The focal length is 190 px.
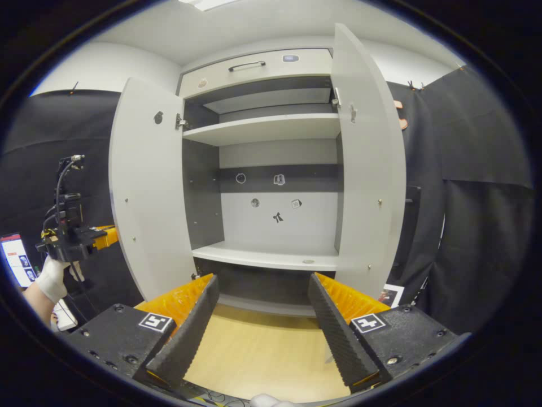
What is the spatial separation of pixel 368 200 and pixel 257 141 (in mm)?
547

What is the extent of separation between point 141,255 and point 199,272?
0.962 feet

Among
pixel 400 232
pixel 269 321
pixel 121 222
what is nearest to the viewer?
pixel 400 232

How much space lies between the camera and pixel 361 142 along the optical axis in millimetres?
256

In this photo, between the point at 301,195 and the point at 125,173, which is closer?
the point at 125,173

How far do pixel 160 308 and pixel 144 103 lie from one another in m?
0.518

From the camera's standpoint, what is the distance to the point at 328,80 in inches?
15.76

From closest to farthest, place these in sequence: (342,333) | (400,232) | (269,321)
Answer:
(342,333), (400,232), (269,321)

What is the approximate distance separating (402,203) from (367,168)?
0.106 meters

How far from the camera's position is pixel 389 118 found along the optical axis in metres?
0.141

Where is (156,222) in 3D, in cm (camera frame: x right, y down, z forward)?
(-31.7, 5.8, 42.7)

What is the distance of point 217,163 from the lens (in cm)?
77.8

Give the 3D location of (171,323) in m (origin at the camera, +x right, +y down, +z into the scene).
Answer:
(-0.049, 0.067, 0.060)

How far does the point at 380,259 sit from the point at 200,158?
25.82 inches

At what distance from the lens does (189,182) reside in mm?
578

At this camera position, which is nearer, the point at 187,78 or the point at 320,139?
the point at 187,78

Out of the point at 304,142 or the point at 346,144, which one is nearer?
the point at 346,144

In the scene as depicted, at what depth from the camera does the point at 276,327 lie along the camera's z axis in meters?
0.627

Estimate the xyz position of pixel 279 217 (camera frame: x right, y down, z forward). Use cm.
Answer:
(3.7, 7.4, 81.4)

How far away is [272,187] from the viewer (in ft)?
2.589

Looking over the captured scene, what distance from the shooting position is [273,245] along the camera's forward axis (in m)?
0.821

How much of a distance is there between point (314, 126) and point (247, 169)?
0.404m

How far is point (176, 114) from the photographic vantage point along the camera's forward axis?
451 millimetres
